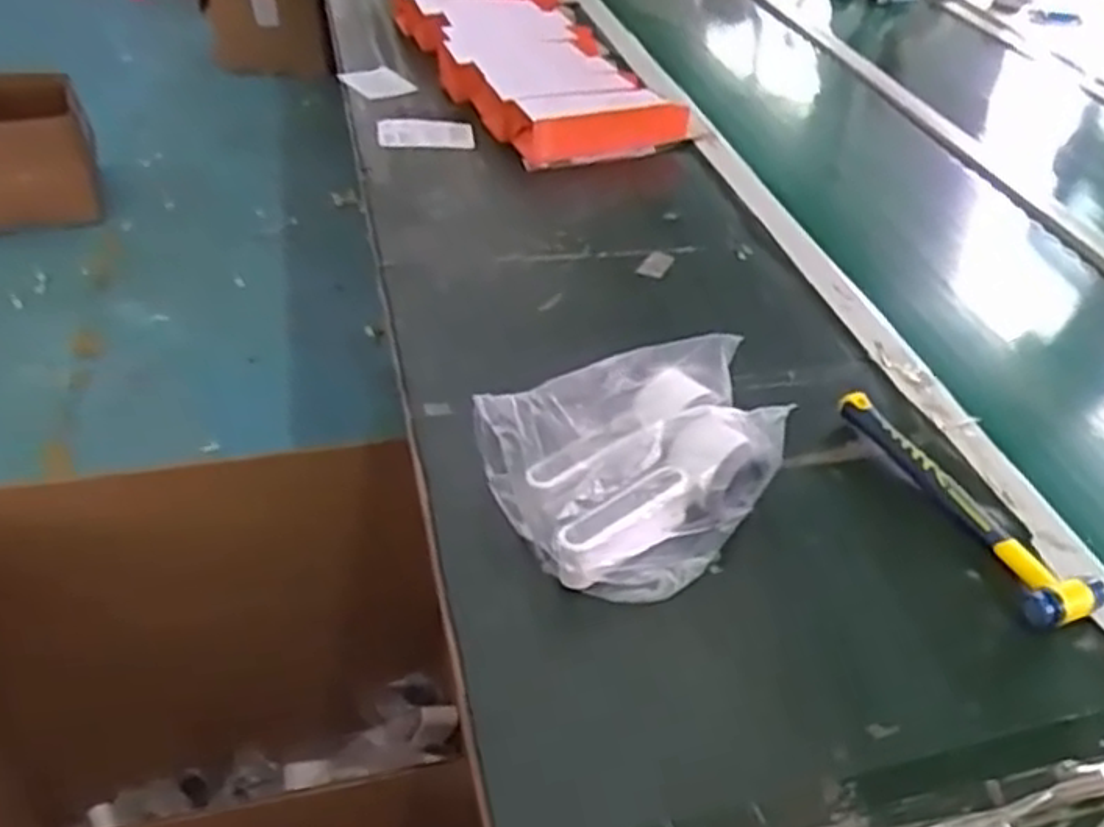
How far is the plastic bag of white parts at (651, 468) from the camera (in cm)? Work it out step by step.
Opposite edges: (472, 412), (791, 412)
Actual span ≈ 21.7 cm
Apparent span = 791 - 472 = 319 px
Focal length ≈ 990 px
Distance from the camera = focal length × actual span / apparent span = 990 × 21.7 / 319 = 67.3 cm
